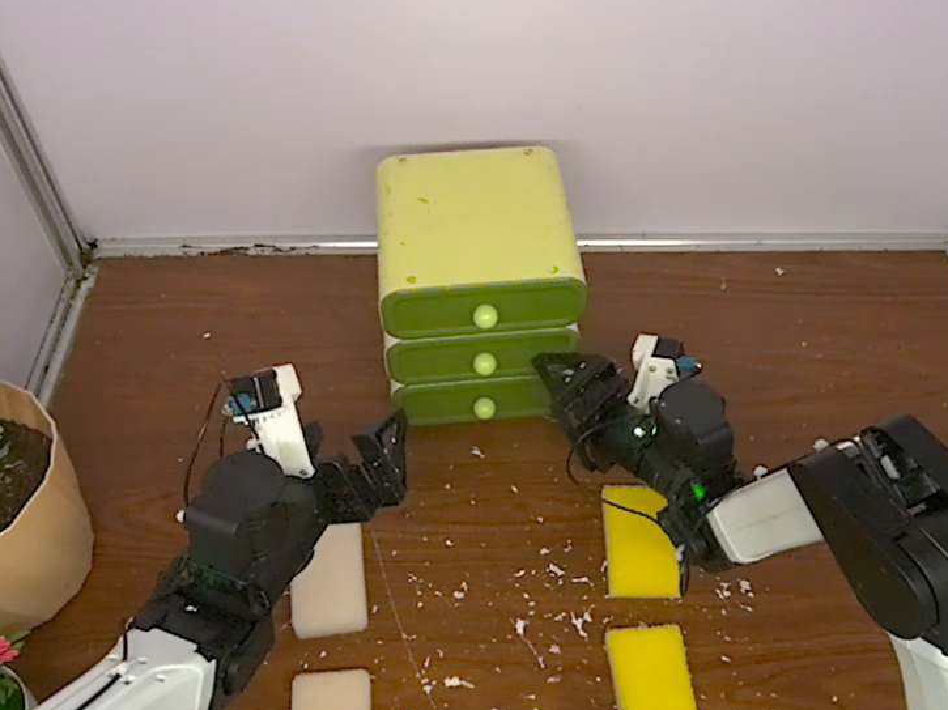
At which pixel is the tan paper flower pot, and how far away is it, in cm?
(33, 569), 79.2 cm
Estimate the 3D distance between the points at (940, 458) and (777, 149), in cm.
60.5
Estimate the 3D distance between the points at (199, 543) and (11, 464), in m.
0.35
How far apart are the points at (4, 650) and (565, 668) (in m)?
0.49
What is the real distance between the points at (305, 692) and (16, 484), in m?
0.33
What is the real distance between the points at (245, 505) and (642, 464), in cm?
39.9
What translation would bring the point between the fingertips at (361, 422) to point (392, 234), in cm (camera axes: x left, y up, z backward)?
-2.0, 17.8, -9.4
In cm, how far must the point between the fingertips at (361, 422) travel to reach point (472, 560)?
21.2
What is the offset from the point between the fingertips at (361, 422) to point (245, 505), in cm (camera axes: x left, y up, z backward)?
5.4, -3.5, 21.0
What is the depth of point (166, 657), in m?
0.60
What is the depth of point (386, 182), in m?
0.99
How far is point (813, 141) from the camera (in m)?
1.14
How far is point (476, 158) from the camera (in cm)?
100.1
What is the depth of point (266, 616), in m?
0.67
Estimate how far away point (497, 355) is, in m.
0.97
